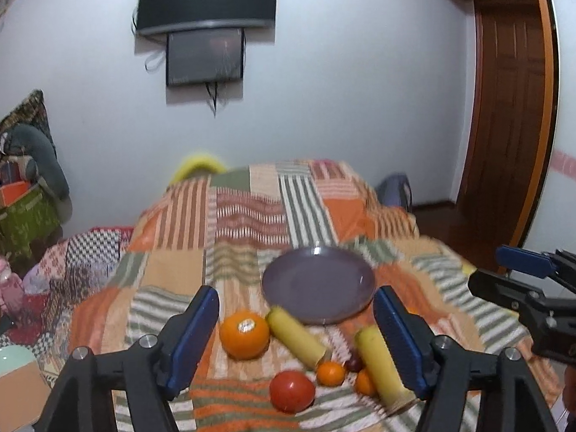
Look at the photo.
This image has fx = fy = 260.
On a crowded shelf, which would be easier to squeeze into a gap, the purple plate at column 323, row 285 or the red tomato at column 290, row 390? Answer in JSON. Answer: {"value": "the red tomato"}
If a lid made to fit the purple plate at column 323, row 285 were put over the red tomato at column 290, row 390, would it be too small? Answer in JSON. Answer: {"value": "no"}
